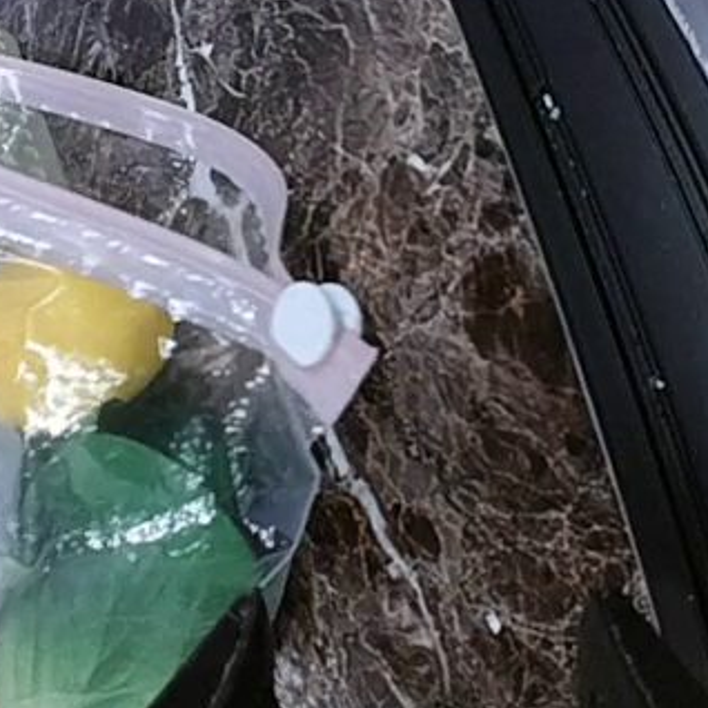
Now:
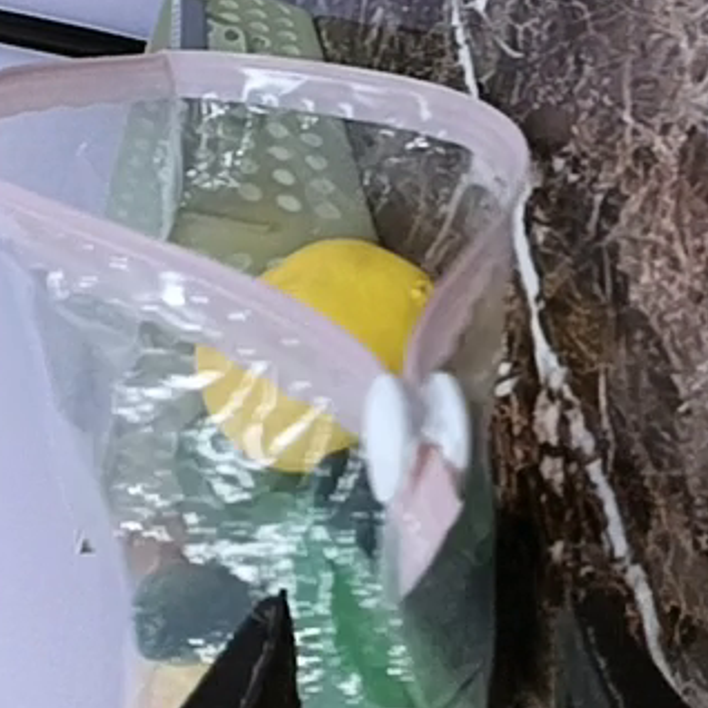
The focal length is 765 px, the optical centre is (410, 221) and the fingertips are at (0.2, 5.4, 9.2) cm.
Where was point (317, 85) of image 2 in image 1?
[104, 102]
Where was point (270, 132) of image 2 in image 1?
[25, 134]
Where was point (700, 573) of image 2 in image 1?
[414, 473]
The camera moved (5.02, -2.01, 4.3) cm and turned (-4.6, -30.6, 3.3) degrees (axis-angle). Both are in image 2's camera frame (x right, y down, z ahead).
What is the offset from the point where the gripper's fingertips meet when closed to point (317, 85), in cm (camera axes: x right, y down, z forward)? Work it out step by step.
Same point in image 1: (104, 102)
Lens distortion: too large to triangulate
Estimated depth ~ 21.3 cm
Right of the camera = (x - centre x) * depth / focal length = (317 - 410) * 21.3 / 765 = -2.6 cm
Down from the camera = (y - centre y) * depth / focal length = (85 - 221) * 21.3 / 765 = -3.8 cm
Offset = (right, down, depth) - fingertips = (-2.6, -3.8, 21.3) - (0.2, 5.4, 9.2) = (-2.8, -9.2, 12.1) cm
Between the fingers? no
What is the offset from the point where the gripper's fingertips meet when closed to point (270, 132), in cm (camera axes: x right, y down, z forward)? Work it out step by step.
Same point in image 1: (25, 134)
Lens distortion: too large to triangulate
Estimated depth ~ 27.6 cm
Right of the camera = (x - centre x) * depth / focal length = (270 - 410) * 27.6 / 765 = -5.1 cm
Down from the camera = (y - centre y) * depth / focal length = (132 - 221) * 27.6 / 765 = -3.2 cm
Offset = (right, down, depth) - fingertips = (-5.1, -3.2, 27.6) - (0.2, 5.4, 9.2) = (-5.3, -8.6, 18.4) cm
Between the fingers? no
